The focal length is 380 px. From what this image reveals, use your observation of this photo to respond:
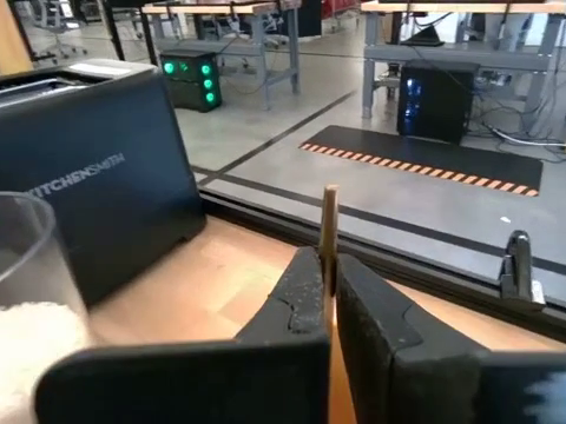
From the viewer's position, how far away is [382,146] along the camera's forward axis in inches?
96.53

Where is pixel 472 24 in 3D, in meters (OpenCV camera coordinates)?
(1.308, -1.299, 2.558)

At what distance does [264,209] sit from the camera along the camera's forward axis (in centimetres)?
38.0

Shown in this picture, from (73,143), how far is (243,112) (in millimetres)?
3043

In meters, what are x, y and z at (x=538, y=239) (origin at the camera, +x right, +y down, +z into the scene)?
(1.090, 0.118, 1.575)

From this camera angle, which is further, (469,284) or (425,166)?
(425,166)

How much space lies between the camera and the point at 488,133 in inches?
98.25

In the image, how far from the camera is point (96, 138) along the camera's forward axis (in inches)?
10.97

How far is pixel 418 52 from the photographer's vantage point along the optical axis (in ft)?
8.155

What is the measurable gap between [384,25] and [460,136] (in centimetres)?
104.5

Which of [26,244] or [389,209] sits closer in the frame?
[26,244]

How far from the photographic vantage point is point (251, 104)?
336.4 centimetres

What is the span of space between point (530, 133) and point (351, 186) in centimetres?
135.6

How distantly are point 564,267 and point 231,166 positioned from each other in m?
1.758

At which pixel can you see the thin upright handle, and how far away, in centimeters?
(328, 240), 10.5 centimeters

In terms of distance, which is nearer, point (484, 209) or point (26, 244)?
point (26, 244)

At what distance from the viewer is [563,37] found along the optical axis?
7.464 ft

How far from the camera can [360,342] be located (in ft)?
0.258
